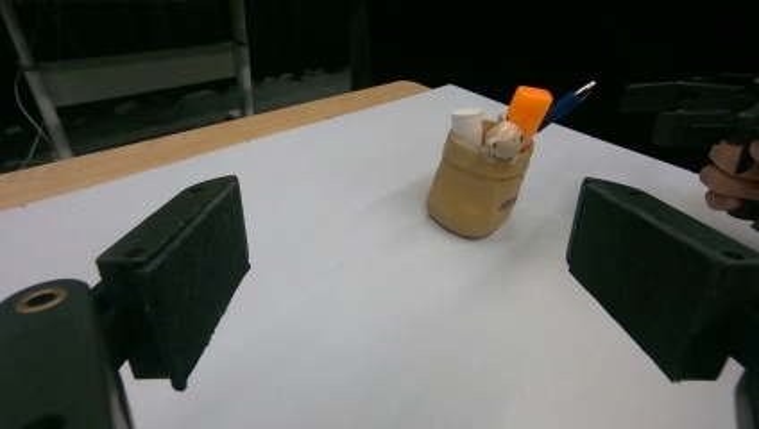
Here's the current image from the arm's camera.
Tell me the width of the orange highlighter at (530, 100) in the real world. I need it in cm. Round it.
3cm
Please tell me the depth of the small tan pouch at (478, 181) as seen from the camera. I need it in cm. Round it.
31cm
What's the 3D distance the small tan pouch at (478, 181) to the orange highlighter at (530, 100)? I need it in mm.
70mm
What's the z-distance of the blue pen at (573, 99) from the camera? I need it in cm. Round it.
31cm
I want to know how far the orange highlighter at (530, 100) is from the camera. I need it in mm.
282mm
